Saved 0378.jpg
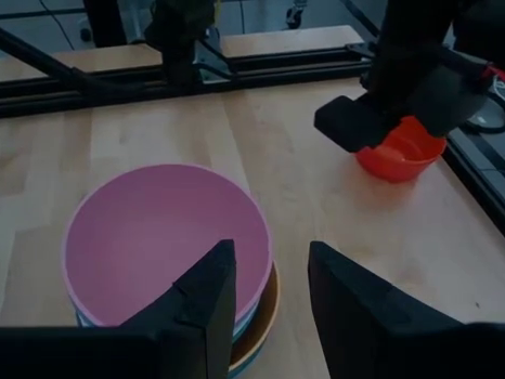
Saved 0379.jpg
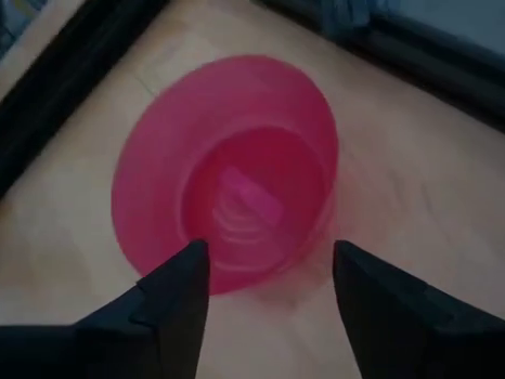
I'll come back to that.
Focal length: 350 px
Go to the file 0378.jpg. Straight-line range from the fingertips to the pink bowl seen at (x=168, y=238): 22.0 cm.
